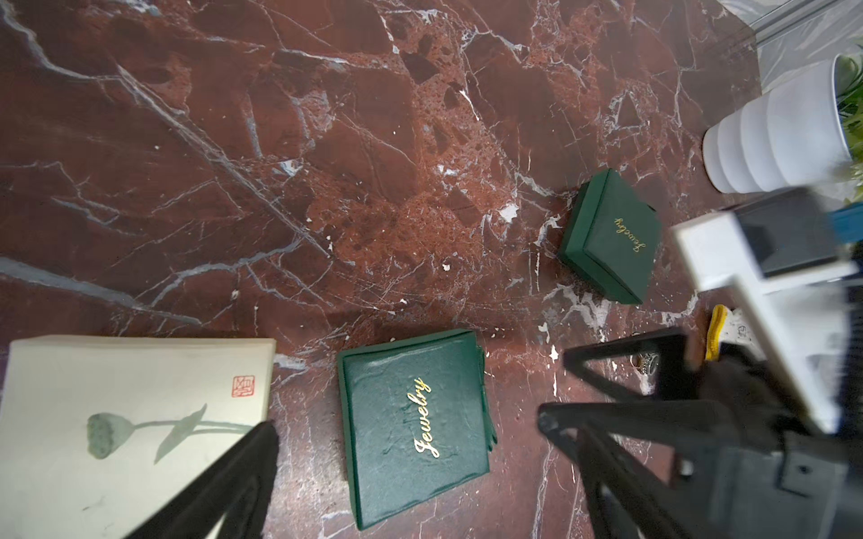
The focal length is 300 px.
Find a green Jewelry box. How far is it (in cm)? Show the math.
Position in the image: (612, 227)
Edge pixels: (597, 287), (630, 187)
Span in the image = sqrt((630 - 597)^2 + (287 - 187)^2) = 105 px
True span ≈ 9.2 cm
Depth = focal length * true span / span in the image = 300 * 9.2 / 105 = 26.3 cm
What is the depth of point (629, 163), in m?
0.343
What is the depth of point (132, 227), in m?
0.157
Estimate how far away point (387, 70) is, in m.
0.226
